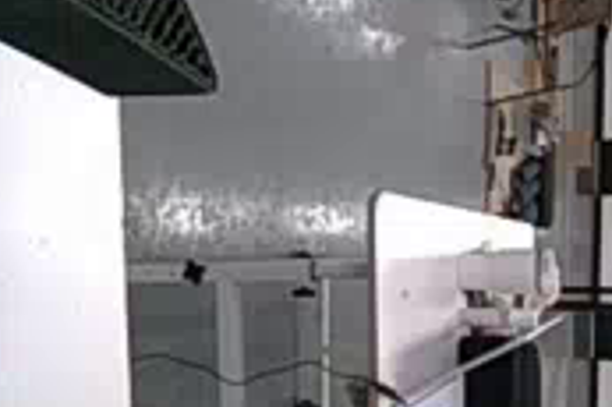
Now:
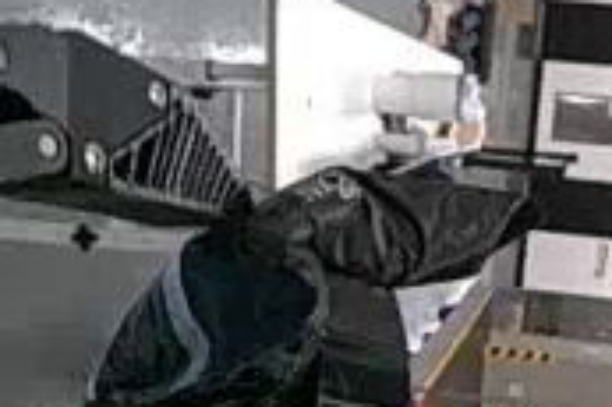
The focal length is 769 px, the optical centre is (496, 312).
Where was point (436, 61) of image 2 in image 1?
[513, 235]
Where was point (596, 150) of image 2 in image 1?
out of view
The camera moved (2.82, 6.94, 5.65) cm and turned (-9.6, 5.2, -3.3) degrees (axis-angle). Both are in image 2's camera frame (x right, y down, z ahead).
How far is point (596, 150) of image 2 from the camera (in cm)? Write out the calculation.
In image 1: out of view, so can't triangulate
Depth ≈ 1028.6 cm
